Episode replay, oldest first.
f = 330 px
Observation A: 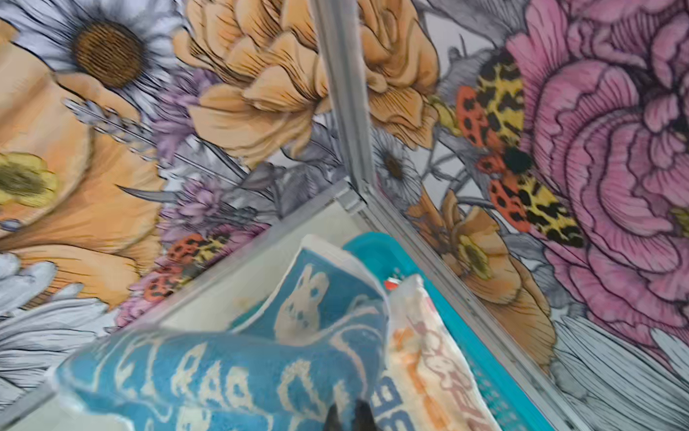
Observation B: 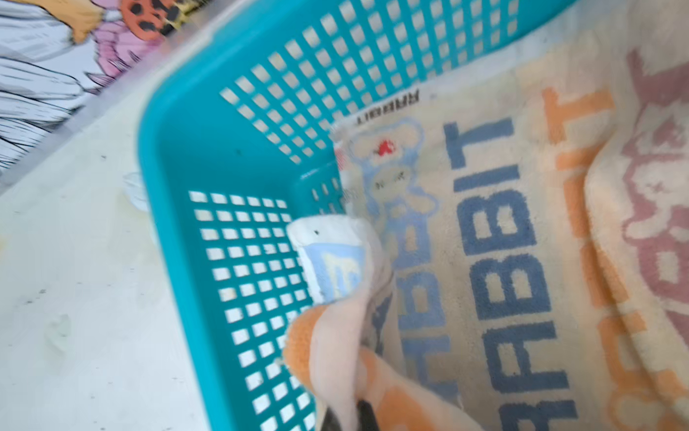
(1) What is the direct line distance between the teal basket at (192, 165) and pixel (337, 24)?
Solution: A straight line from the teal basket at (192, 165) to pixel (337, 24) would be 104 mm long.
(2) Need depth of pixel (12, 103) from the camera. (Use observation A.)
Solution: Seen from the camera, pixel (12, 103) lies at a depth of 281 mm.
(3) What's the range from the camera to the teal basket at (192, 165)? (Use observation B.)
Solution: The teal basket at (192, 165) sits 186 mm from the camera.
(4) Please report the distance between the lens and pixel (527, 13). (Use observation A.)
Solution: The image puts pixel (527, 13) at a depth of 202 mm.
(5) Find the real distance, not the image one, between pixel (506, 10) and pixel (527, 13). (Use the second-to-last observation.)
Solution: Pixel (527, 13) lies at a distance from pixel (506, 10) of about 15 mm.
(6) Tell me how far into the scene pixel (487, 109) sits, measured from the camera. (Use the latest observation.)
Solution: The camera sees pixel (487, 109) at a depth of 212 mm.
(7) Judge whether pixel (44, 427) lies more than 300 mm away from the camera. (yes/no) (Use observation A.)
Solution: yes
